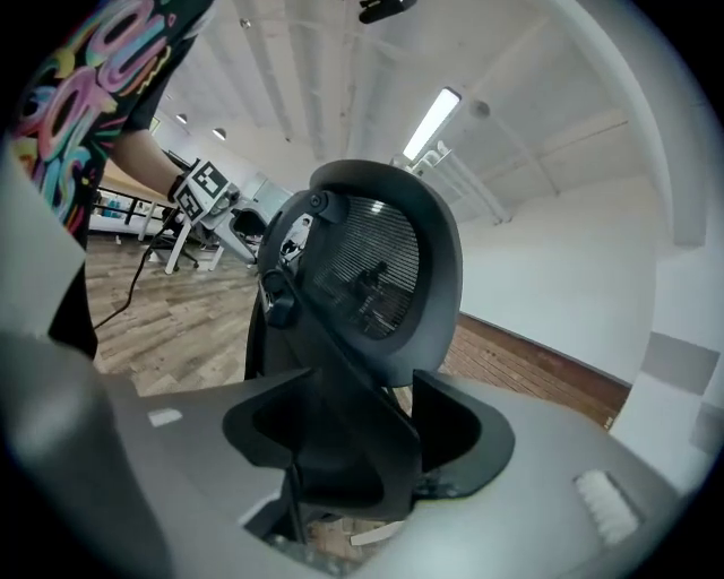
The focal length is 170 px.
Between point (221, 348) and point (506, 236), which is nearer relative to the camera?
point (221, 348)

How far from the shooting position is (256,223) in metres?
0.318

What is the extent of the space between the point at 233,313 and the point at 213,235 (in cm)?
160.6

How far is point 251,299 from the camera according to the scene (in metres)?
1.938

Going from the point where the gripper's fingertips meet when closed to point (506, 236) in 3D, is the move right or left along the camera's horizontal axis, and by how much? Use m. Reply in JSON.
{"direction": "right", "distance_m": 1.622}

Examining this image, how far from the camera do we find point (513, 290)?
1217 millimetres

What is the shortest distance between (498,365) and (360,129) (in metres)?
3.973

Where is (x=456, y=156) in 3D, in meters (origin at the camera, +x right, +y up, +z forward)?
(0.983, 1.374, 1.432)

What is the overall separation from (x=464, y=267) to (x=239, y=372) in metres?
2.552

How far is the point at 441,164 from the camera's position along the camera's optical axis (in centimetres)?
161.3

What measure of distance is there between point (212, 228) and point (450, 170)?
2.230m

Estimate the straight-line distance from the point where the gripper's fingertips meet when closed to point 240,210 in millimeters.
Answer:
349

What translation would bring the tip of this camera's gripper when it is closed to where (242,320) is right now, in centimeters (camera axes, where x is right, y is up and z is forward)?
(-117.2, -28.7, 134.0)

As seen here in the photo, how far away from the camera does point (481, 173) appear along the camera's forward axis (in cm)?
173.4

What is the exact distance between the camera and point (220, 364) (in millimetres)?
866

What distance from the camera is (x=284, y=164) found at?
187.26 inches

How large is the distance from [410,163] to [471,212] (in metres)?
1.241

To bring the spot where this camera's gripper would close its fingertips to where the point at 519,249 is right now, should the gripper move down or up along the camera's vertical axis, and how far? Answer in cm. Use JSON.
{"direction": "up", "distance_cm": 41.3}

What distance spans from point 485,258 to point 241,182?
25.563 feet

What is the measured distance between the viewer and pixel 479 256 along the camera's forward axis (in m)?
1.889

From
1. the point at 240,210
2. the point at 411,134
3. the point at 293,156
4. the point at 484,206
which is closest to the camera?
the point at 240,210

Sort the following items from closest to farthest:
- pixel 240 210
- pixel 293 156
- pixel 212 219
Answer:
1. pixel 212 219
2. pixel 240 210
3. pixel 293 156

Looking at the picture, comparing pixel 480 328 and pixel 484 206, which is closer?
pixel 480 328

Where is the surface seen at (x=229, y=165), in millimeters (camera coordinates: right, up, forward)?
(-4901, 4375, 4483)

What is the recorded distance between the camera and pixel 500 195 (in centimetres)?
169.4

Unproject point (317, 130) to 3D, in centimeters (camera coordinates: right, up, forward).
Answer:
(-107.4, 358.5, 307.2)
